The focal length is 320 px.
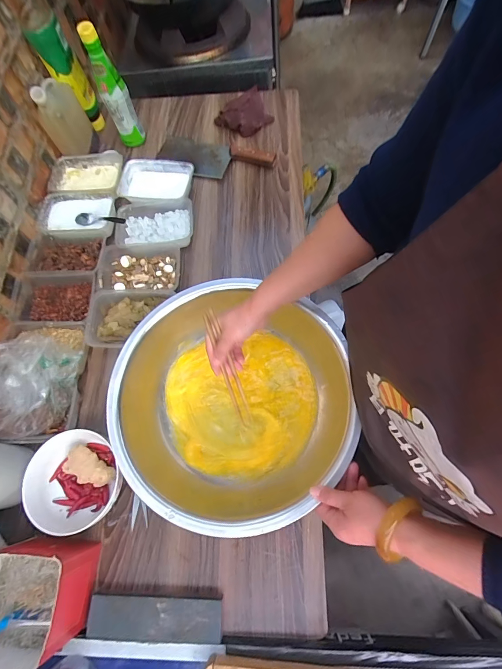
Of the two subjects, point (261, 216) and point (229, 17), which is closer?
point (261, 216)

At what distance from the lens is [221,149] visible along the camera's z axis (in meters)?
0.82

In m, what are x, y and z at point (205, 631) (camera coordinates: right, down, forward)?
(-0.065, 0.428, 0.467)

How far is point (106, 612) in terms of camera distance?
48.6cm

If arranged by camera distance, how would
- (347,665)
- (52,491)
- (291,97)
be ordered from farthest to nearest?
(291,97) → (52,491) → (347,665)

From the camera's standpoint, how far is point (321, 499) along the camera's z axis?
1.401ft

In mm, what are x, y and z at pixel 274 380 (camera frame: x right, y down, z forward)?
(44, 85, 603)

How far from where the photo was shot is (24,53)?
28.20 inches

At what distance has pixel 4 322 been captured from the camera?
2.136ft

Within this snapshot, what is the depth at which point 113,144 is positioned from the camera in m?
0.86

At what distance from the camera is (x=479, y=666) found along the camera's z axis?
437 millimetres

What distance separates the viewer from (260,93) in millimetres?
906

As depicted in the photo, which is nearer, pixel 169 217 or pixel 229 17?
pixel 169 217

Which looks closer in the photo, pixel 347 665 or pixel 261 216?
pixel 347 665

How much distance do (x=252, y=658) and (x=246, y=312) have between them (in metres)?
0.48

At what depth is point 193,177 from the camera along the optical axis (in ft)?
2.62

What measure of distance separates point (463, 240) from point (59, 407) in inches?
25.86

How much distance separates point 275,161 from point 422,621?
1.42m

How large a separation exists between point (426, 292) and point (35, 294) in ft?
2.49

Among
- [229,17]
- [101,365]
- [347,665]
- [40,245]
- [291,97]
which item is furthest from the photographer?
[229,17]

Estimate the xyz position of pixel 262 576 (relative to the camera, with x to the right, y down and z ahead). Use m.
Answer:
(0.018, 0.381, 0.509)

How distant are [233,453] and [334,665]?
308mm

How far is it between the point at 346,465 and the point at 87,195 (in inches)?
31.62
